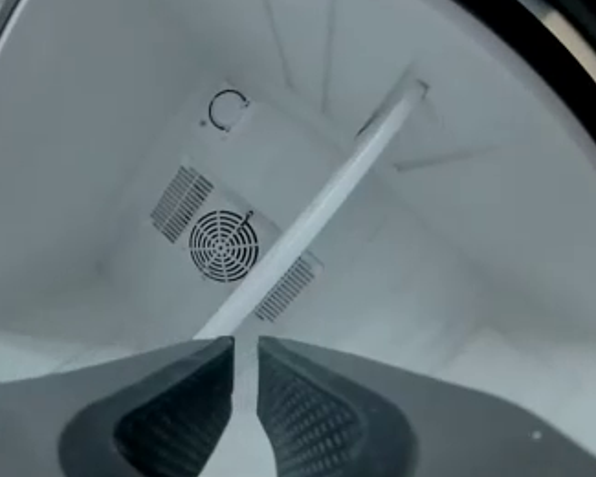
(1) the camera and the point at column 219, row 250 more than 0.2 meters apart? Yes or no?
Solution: yes
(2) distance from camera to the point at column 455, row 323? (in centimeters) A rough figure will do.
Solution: Roughly 29 centimeters from the viewpoint.
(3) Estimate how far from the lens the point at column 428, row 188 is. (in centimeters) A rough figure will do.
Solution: Somewhere near 22 centimeters.
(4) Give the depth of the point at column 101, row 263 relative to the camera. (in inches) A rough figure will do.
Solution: Close to 13 inches.
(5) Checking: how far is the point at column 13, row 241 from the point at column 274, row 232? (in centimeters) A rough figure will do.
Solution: Best guess: 26 centimeters.
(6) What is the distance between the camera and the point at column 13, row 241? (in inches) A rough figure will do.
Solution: The depth is 7 inches.
